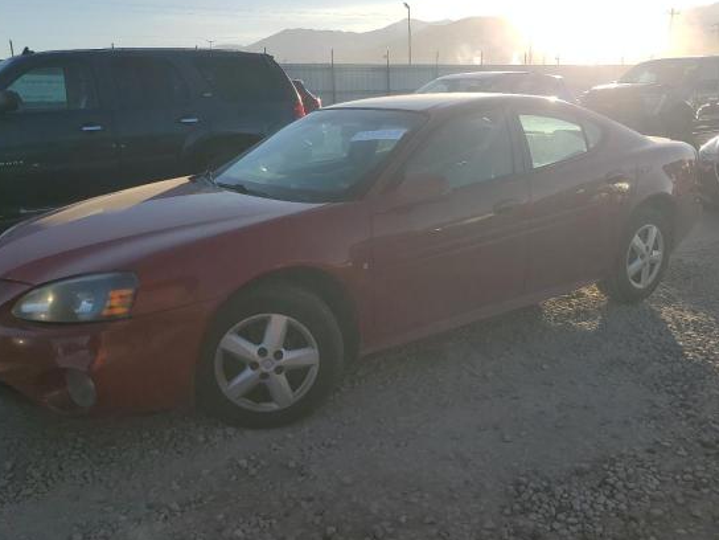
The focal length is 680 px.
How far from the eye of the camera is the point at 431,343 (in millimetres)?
4056

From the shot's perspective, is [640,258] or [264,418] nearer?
[264,418]

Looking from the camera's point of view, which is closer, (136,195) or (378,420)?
(378,420)

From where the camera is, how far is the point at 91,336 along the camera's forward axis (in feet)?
8.80

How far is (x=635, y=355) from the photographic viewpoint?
12.7ft

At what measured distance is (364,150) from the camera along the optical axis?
3688 mm

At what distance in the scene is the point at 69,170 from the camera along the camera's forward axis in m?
6.53

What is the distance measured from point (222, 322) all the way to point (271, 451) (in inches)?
23.5

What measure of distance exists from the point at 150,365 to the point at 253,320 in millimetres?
467

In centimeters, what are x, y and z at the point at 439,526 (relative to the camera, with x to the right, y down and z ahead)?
(29, 91, 243)

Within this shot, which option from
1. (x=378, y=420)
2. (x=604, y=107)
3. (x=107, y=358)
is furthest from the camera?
(x=604, y=107)

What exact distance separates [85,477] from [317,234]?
141cm

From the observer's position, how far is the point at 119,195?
401 centimetres

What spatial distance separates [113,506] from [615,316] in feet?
10.7

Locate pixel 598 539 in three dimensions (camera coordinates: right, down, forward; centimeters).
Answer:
(83, 93, 235)

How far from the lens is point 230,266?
2.90 meters

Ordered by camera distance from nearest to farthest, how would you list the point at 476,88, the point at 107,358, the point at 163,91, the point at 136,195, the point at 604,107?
the point at 107,358 < the point at 136,195 < the point at 163,91 < the point at 476,88 < the point at 604,107

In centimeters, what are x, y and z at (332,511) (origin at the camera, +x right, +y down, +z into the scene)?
(-10, 90, 253)

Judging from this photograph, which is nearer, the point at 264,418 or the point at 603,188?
the point at 264,418

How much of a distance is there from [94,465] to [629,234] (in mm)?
3454

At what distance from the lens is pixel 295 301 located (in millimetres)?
3033

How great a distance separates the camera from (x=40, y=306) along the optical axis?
9.05 ft

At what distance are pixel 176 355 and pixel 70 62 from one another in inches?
196
